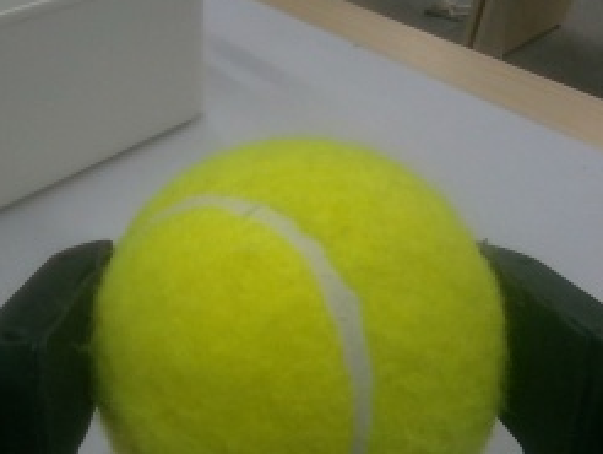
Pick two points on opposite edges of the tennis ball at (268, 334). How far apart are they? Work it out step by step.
Actual size ≈ 6.0 cm
Edges: (94, 334), (503, 334)
Size in the image = 503 − 94 = 409 px
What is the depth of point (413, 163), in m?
0.295
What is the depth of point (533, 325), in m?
0.078
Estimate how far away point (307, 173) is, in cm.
7.5
